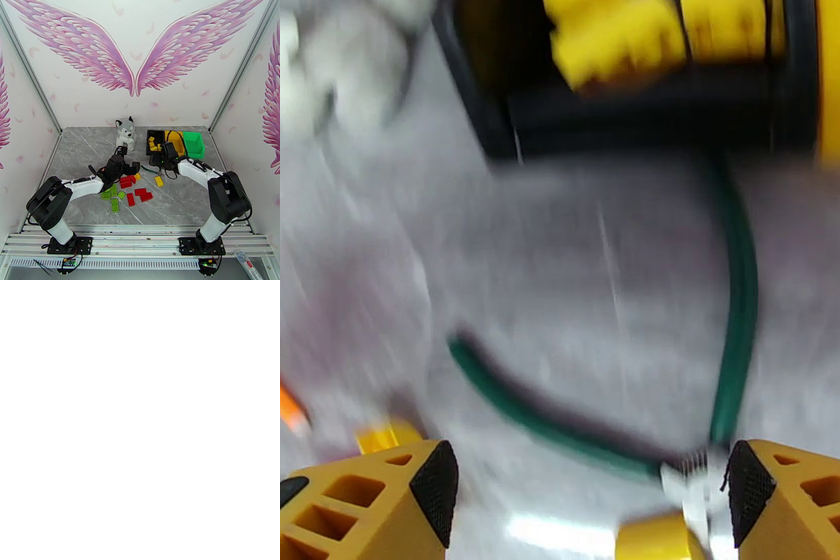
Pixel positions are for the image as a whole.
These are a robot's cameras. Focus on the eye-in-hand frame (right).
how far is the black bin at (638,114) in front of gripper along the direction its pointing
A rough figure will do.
84 mm
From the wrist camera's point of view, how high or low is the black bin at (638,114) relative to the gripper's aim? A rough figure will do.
up: 61 mm
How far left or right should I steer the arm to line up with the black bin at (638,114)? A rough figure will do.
right: 14 mm
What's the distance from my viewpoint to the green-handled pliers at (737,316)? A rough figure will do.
148 mm
